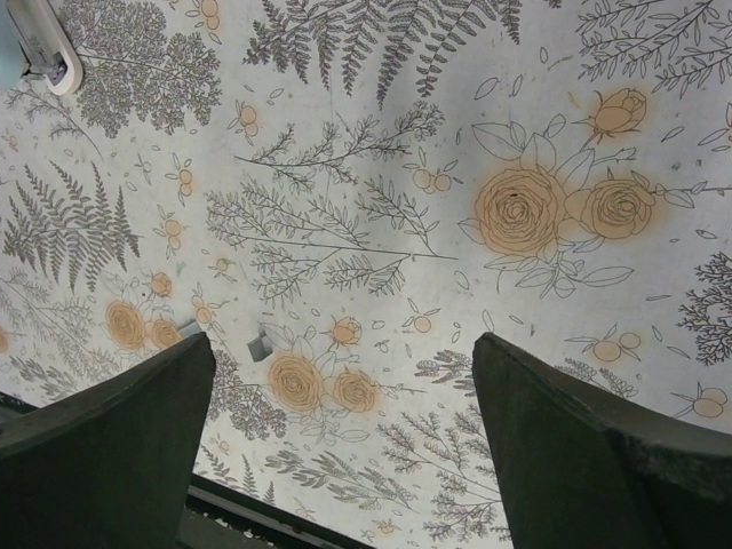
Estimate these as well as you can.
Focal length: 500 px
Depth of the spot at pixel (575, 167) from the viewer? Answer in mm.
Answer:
219 millimeters.
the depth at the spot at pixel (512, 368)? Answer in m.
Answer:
0.114 meters.
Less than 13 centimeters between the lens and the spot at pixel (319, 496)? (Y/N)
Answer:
N.
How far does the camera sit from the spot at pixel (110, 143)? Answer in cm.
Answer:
31.8 centimeters.
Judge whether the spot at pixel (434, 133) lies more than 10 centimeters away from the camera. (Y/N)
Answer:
Y.
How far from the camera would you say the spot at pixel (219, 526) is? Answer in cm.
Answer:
38.2 centimeters.
